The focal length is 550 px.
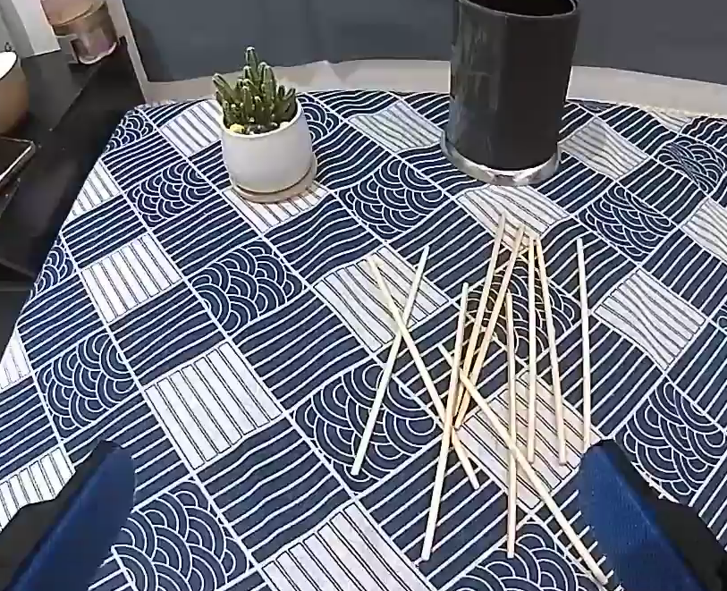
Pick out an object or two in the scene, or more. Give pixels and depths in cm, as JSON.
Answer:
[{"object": "blue-and-white patterned tablecloth", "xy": [211, 426], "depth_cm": 35.2}, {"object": "dark cylindrical holder", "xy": [511, 77], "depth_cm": 40.6}]

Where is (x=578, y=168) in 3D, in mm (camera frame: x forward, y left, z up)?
(499, -210, 124)

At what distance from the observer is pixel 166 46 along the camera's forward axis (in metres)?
0.61

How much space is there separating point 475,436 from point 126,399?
242mm

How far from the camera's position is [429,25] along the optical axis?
58.0 cm

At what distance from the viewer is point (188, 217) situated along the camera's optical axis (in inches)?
18.75

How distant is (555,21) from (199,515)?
431mm

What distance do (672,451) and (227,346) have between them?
0.32m

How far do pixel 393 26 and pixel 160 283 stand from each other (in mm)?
395

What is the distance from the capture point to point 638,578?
0.266 ft

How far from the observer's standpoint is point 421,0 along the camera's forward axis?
0.56m

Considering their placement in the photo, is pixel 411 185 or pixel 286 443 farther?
pixel 411 185

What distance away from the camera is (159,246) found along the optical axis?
0.46 meters

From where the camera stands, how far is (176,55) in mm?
618

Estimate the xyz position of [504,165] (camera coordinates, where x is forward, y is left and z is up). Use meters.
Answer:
(0.476, -0.128, 0.117)

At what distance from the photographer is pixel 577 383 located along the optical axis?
359mm

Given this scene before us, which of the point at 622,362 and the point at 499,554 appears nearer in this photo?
the point at 499,554

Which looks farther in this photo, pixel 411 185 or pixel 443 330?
pixel 411 185
